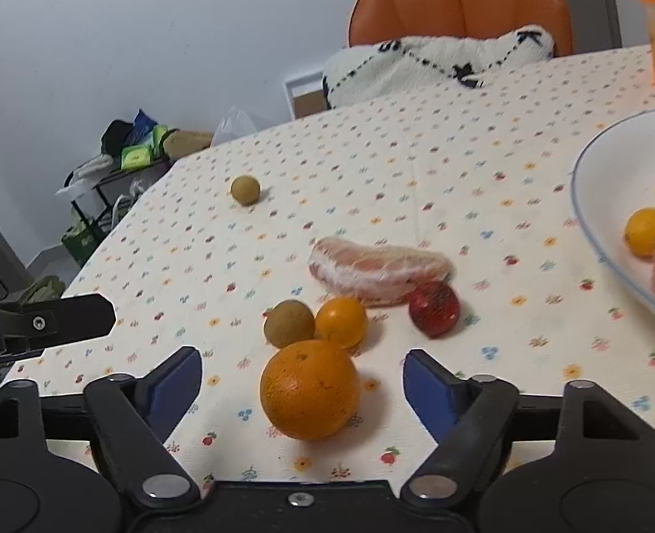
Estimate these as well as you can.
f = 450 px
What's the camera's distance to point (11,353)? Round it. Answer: Approx. 13 cm
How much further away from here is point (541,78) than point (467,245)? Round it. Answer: Approx. 16 cm
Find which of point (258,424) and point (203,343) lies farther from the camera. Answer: Point (203,343)
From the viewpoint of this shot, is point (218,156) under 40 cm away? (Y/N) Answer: N
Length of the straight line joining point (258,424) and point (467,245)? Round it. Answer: Approx. 15 cm
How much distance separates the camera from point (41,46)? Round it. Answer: Approx. 164 cm
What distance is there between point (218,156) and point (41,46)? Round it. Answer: Approx. 186 cm
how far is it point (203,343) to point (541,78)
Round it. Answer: Approx. 41 cm
